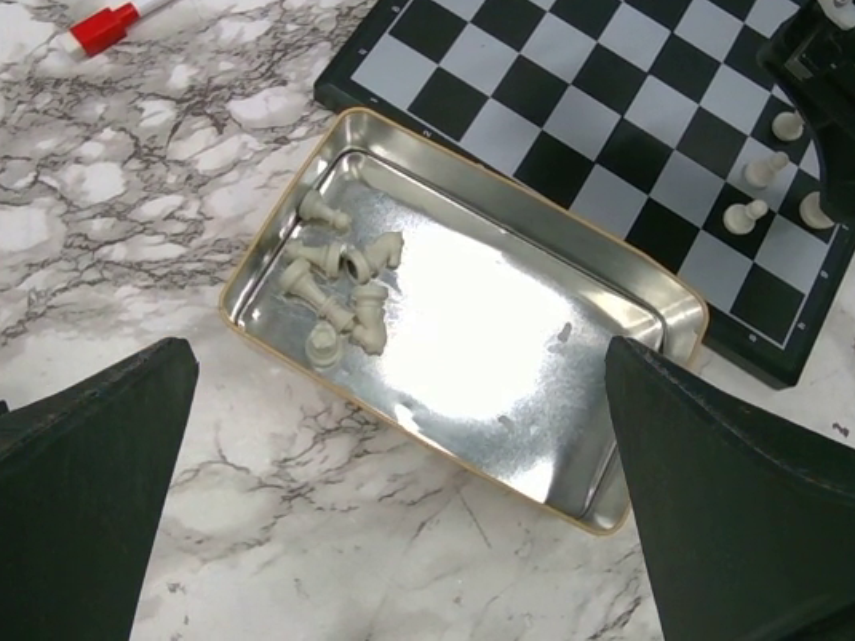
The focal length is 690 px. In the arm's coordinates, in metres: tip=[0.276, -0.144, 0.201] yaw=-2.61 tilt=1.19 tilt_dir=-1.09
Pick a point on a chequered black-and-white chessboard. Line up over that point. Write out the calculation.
Chequered black-and-white chessboard: pixel (558, 40)
Going straight down, the gripper lands at: (371, 426)
Gap right in the image ≈ 0.096 m
Gap up in the image ≈ 0.200 m
Image right, in the arm's axes = (cos(yaw), sin(yaw)) = (cos(-2.61), sin(-2.61)) = (-0.862, -0.507)
Image up, in the arm's axes = (-sin(yaw), cos(yaw)) = (0.507, -0.862)
Move = gap right × image right + gap up × image up = 0.096 × (-0.862, -0.507) + 0.200 × (0.507, -0.862) = (0.019, -0.221) m
New position = tip + move = (0.276, -0.144) + (0.019, -0.221) = (0.295, -0.365) m
Distance to move = √(0.019² + (-0.221)²) = 0.222 m
Lined up to begin with (within 0.02 m)? 0.222 ≥ 0.02, so no
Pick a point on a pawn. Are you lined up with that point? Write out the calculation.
Pawn: pixel (742, 216)
Going straight down, the gripper lands at: (371, 426)
Gap right in the image ≈ 0.185 m
Gap up in the image ≈ 0.102 m
Image right, in the arm's axes = (cos(yaw), sin(yaw)) = (cos(-2.61), sin(-2.61)) = (-0.862, -0.507)
Image up, in the arm's axes = (-sin(yaw), cos(yaw)) = (0.507, -0.862)
Move = gap right × image right + gap up × image up = 0.185 × (-0.862, -0.507) + 0.102 × (0.507, -0.862) = (-0.108, -0.182) m
New position = tip + move = (0.276, -0.144) + (-0.108, -0.182) = (0.168, -0.326) m
Distance to move = √((-0.108)² + (-0.182)²) = 0.212 m
Lined up (within 0.02 m)? 0.212 ≥ 0.02, so no
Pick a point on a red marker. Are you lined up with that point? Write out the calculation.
Red marker: pixel (103, 29)
Going straight down, the gripper lands at: (371, 426)
Gap right in the image ≈ -0.139 m
Gap up in the image ≈ 0.193 m
Image right, in the arm's axes = (cos(yaw), sin(yaw)) = (cos(-2.61), sin(-2.61)) = (-0.862, -0.507)
Image up, in the arm's axes = (-sin(yaw), cos(yaw)) = (0.507, -0.862)
Move = gap right × image right + gap up × image up = -0.139 × (-0.862, -0.507) + 0.193 × (0.507, -0.862) = (0.218, -0.096) m
New position = tip + move = (0.276, -0.144) + (0.218, -0.096) = (0.494, -0.240) m
Distance to move = √(0.218² + (-0.096)²) = 0.238 m
Lined up (within 0.02 m)? 0.238 ≥ 0.02, so no
